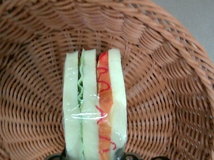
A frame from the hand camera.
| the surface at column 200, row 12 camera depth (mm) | 186 |
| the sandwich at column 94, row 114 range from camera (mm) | 125 |
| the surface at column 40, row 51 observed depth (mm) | 198 |
